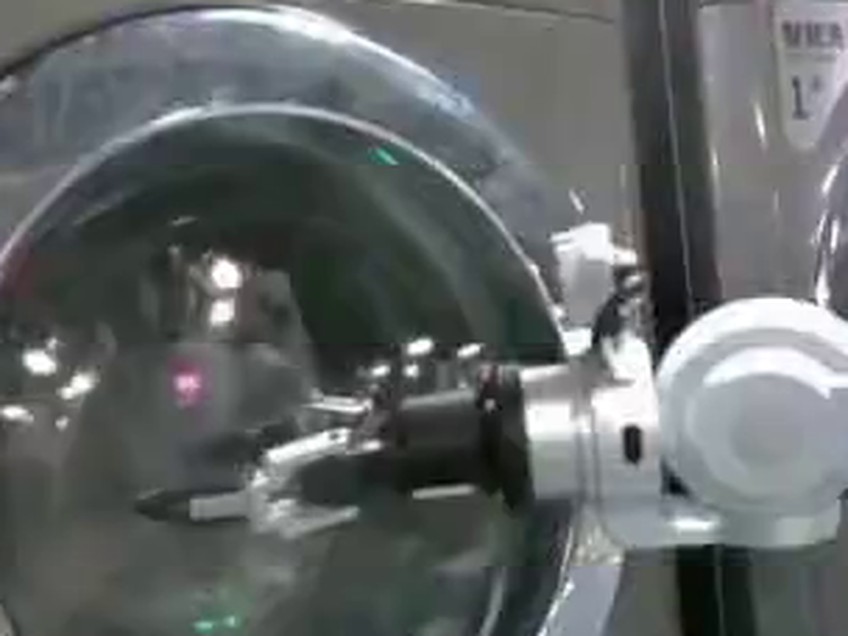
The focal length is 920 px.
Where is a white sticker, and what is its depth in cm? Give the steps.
Location: (832, 32)
Endpoints: (829, 1), (829, 118)
Apparent size = 118 − 1 = 117 px
Real size ≈ 9.9 cm
Depth = focal length × real size ÷ apparent size = 920 × 9.9 ÷ 117 = 77.8 cm
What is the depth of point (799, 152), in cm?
76.3
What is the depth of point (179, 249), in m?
0.593
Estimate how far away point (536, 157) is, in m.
0.677
